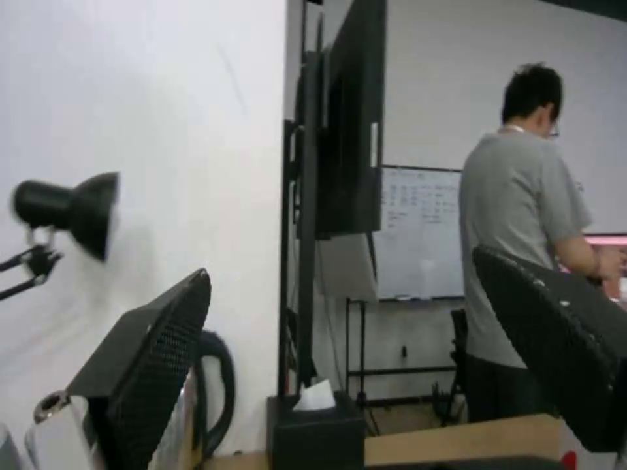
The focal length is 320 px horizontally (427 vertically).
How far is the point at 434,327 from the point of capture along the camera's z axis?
9.884ft

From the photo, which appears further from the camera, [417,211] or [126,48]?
[417,211]

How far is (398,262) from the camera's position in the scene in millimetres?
2847

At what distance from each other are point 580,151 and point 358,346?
9.039 ft

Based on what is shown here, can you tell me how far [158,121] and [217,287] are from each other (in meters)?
0.309

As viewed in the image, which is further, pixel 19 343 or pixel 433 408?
pixel 433 408

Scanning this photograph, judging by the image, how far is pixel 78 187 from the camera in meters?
0.492

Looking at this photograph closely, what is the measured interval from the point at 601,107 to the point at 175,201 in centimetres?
431.3

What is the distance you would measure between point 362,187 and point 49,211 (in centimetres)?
58.9

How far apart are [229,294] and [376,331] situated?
7.883ft

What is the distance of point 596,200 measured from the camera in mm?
3247

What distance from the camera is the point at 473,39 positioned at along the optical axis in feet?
10.126

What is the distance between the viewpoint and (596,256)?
3.515 ft

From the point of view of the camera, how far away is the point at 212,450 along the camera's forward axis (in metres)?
0.654

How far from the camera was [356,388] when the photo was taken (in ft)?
9.400

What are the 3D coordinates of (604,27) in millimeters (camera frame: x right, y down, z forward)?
(3080, -1672, 3354)

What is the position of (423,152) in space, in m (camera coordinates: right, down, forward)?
(1.025, -0.598, 2.970)

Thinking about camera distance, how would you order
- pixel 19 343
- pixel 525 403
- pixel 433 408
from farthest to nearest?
pixel 433 408
pixel 525 403
pixel 19 343

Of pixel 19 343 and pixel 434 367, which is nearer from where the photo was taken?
pixel 19 343

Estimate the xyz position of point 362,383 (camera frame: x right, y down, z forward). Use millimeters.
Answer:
(435, 980, 2834)

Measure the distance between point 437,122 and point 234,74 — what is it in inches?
105.91

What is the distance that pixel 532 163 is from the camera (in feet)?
3.533

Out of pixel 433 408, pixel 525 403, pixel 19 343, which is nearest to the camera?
pixel 19 343
